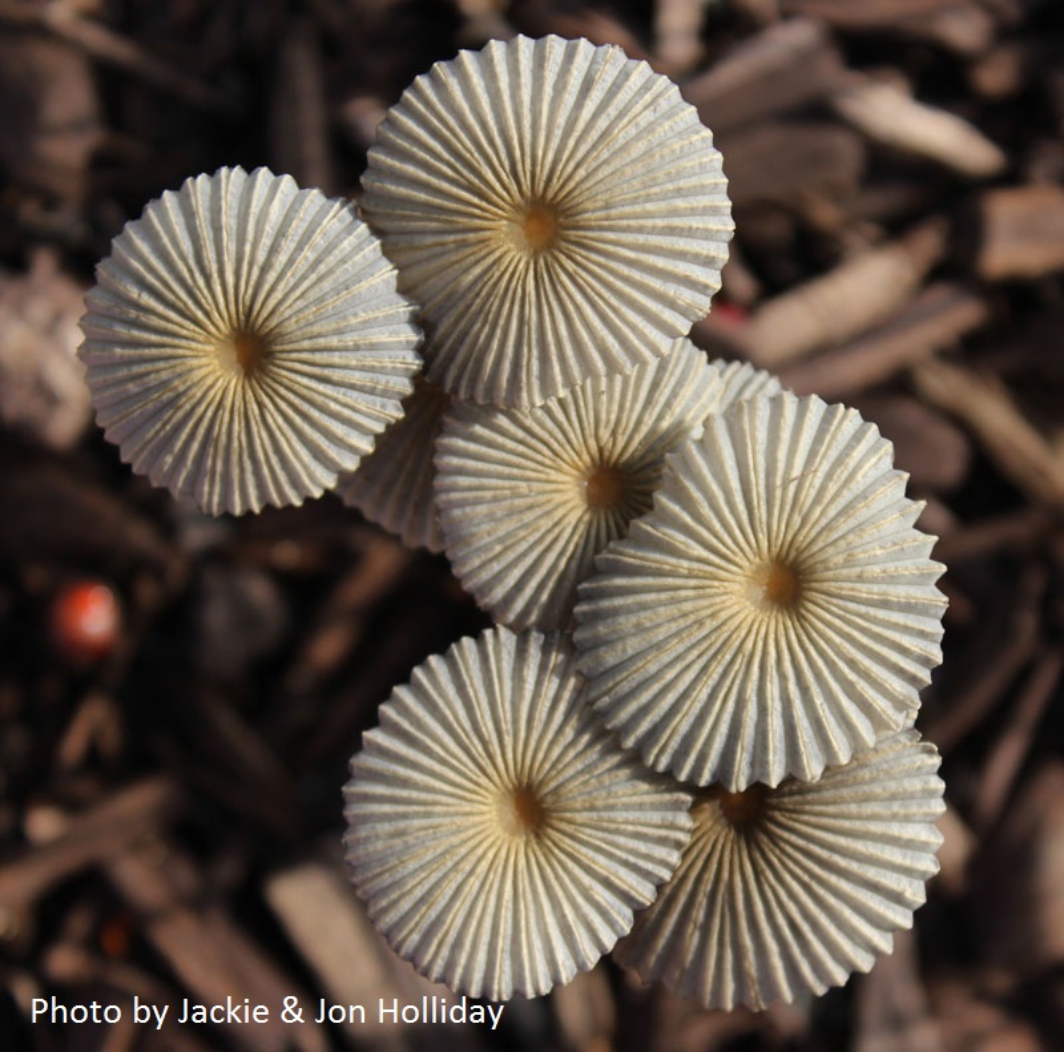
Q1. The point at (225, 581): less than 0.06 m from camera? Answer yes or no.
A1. no

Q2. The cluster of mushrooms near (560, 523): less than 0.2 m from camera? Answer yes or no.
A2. yes

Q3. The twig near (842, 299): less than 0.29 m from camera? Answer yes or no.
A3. yes

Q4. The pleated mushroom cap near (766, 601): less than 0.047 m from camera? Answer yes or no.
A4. no

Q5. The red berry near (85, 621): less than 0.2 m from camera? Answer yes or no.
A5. yes

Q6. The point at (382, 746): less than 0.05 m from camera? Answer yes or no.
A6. no

